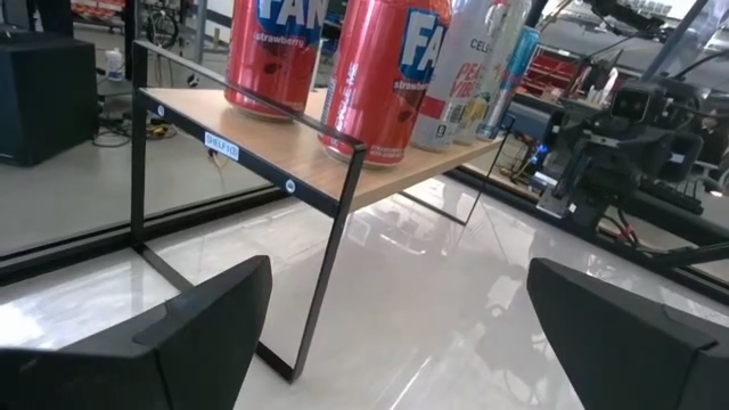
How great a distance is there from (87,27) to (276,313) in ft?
13.123

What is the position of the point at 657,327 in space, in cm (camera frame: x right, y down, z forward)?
(5.3, 2.1, 6.6)

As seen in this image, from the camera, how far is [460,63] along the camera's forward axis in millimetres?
314

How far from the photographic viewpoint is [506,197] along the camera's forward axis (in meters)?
0.779

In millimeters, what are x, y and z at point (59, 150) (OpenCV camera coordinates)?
(-1713, -323, 2031)

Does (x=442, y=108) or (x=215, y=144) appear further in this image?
(x=442, y=108)

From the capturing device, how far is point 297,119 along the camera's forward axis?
0.683ft

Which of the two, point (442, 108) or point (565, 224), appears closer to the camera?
point (442, 108)

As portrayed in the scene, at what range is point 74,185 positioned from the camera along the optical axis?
1.855m

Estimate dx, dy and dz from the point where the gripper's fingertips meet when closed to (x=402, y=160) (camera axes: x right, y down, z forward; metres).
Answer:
(0.019, -0.060, 0.196)

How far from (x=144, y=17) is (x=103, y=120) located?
1.072 m

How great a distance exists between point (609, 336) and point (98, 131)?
2.962 metres

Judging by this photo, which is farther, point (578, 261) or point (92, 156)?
point (92, 156)

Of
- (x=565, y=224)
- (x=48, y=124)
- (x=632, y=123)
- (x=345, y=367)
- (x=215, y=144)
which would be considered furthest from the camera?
(x=48, y=124)

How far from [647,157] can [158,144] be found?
8.780ft

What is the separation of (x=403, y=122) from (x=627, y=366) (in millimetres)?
203

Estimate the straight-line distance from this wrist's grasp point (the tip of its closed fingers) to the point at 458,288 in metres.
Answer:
0.360

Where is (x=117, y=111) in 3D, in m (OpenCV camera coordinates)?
(-1.890, -0.741, 2.765)

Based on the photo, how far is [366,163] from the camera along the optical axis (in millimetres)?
256

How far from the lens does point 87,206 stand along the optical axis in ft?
5.659

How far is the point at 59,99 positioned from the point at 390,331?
94.70 inches

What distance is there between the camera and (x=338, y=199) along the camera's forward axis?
20.2 centimetres

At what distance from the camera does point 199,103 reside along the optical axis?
27.4 centimetres

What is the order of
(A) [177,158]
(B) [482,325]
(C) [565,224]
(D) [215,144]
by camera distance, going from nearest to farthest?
(D) [215,144], (B) [482,325], (C) [565,224], (A) [177,158]

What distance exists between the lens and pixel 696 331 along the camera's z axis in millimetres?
64

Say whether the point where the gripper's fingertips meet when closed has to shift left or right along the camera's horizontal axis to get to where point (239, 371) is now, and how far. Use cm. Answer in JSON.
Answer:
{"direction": "left", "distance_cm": 4.0}

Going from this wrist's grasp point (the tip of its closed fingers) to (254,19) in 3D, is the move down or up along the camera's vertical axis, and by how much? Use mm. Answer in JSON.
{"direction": "up", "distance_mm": 154}
